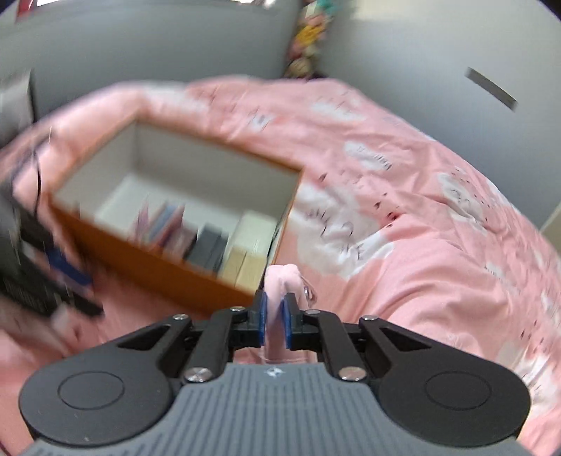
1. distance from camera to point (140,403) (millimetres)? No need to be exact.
Looks like 41 mm.
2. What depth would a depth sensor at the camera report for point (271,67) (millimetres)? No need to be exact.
Estimated at 1939 mm.
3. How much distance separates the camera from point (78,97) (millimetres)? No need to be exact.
Point (78,97) sits about 979 mm away.
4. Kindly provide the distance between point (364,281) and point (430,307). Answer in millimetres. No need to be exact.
Roughly 117 mm in a straight line.
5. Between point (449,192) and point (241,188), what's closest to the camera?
Point (241,188) is nearer.
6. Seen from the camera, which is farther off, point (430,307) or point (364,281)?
point (364,281)
